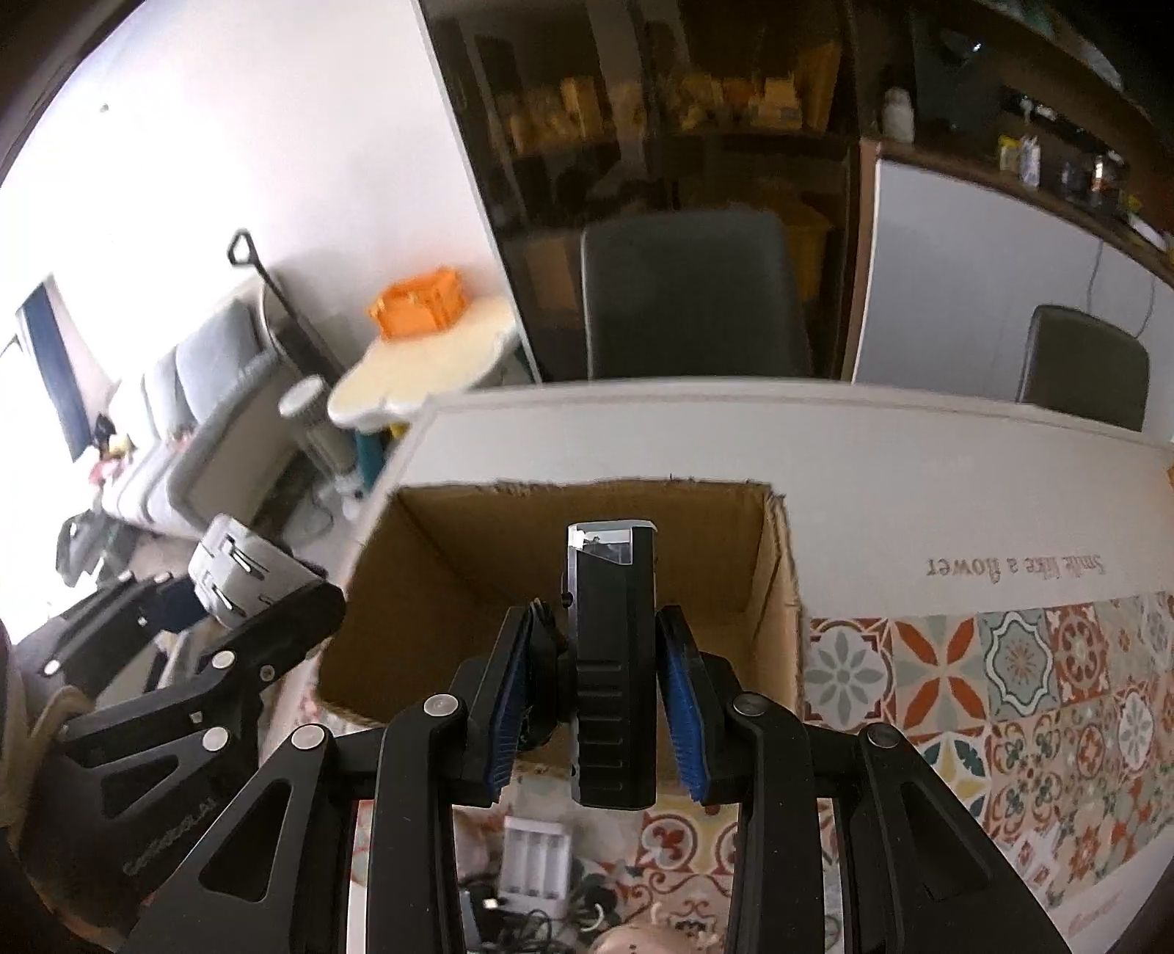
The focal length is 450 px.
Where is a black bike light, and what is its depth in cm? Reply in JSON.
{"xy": [611, 661], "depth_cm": 9.3}
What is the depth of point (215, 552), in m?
0.11
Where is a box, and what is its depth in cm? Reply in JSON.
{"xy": [715, 546], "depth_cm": 25.6}
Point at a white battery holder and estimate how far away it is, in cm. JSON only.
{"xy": [534, 852], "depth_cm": 24.0}
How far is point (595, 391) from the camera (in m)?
0.54
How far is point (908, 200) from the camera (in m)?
0.55
